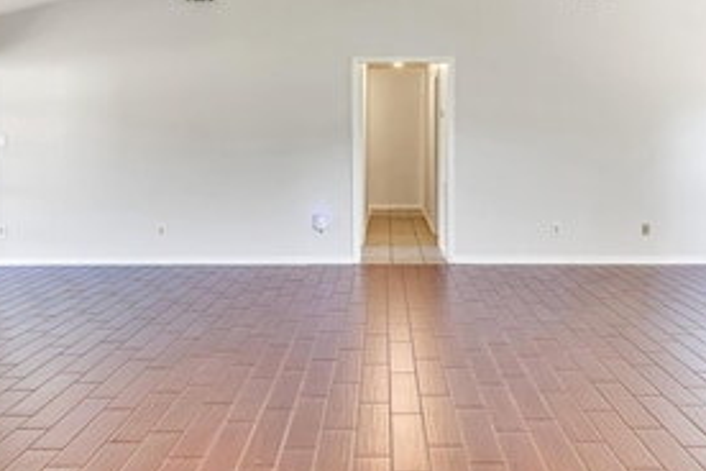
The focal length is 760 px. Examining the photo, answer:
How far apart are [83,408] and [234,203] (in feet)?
12.2

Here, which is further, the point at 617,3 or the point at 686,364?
the point at 617,3

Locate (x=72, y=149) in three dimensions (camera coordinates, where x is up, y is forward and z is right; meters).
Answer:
(0.84, 7.24, -2.66)

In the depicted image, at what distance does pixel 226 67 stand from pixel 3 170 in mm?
2333

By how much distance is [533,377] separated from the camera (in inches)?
162

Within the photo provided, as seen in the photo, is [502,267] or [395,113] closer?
[502,267]

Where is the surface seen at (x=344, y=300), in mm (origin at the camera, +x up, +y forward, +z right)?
(-467, 5876, -62)

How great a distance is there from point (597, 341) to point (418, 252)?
11.0 feet

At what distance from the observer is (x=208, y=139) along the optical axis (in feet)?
23.6

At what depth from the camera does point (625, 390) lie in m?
3.93

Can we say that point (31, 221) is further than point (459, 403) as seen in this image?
Yes

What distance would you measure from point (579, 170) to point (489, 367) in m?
3.46

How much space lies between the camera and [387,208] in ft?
38.9

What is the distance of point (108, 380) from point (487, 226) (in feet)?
13.5

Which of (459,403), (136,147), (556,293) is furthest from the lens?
(136,147)

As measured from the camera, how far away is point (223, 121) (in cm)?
717

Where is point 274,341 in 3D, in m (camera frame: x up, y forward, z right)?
(-0.63, 4.82, -0.48)

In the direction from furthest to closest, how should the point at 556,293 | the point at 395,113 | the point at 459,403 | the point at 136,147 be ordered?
1. the point at 395,113
2. the point at 136,147
3. the point at 556,293
4. the point at 459,403

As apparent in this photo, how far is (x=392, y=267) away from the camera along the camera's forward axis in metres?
7.17

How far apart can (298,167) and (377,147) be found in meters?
4.70

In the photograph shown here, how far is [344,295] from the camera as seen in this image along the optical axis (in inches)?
238

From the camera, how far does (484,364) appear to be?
171 inches

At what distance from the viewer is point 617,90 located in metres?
7.04
